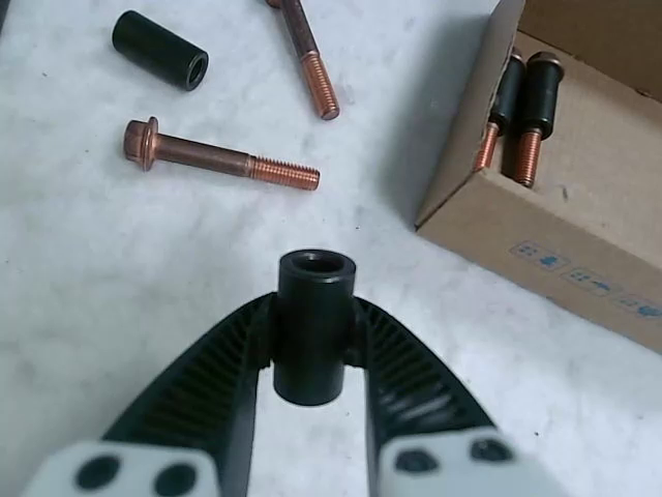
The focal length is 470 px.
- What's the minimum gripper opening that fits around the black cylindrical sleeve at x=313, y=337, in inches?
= 0.9
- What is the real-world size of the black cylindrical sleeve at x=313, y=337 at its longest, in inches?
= 1.7
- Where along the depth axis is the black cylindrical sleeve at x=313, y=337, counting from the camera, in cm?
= 11.9
